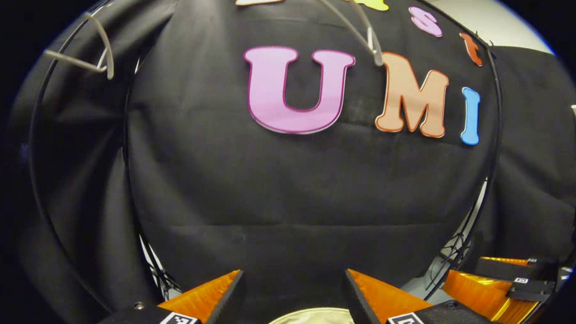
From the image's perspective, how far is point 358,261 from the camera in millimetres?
655

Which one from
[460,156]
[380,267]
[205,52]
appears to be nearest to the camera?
[205,52]

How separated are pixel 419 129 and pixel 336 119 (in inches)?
11.04

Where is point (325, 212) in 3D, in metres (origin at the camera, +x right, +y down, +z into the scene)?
(0.114, 0.173, 0.591)

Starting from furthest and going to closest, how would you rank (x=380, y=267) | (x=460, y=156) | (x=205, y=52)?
(x=380, y=267)
(x=460, y=156)
(x=205, y=52)

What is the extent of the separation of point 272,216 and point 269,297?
0.45m

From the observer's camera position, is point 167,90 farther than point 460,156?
No

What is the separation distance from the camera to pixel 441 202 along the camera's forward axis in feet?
2.00

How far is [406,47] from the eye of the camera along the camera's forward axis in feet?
1.55

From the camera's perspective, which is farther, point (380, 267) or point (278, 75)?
point (380, 267)

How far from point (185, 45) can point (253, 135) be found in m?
0.39

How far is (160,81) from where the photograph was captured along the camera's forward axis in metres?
0.45

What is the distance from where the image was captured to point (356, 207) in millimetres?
595

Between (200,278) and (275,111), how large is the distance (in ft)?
2.31

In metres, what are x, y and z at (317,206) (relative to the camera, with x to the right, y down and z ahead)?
(0.089, 0.150, 0.583)

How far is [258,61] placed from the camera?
47.6 centimetres

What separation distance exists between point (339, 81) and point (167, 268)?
3.030 ft

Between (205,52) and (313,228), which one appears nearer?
(205,52)

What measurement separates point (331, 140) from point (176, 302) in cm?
51.9

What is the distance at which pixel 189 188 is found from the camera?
1.740 ft

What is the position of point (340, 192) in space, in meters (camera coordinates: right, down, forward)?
(0.155, 0.099, 0.577)

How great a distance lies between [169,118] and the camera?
482mm

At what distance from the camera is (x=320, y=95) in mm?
507
